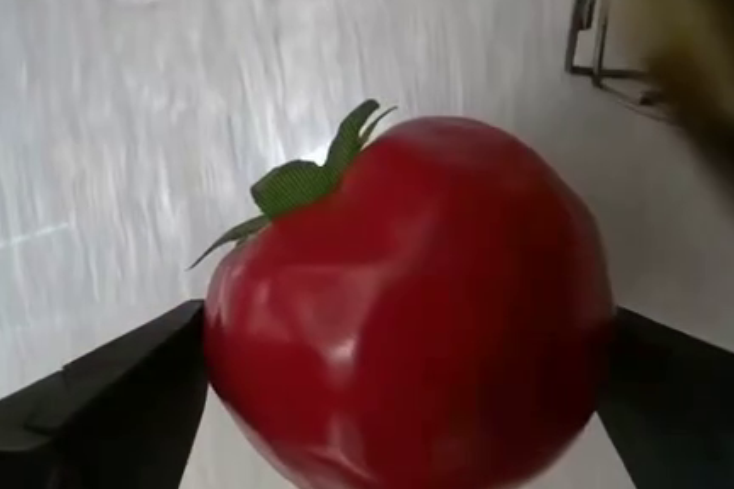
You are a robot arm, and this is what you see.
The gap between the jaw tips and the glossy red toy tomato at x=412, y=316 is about 0.04 m.
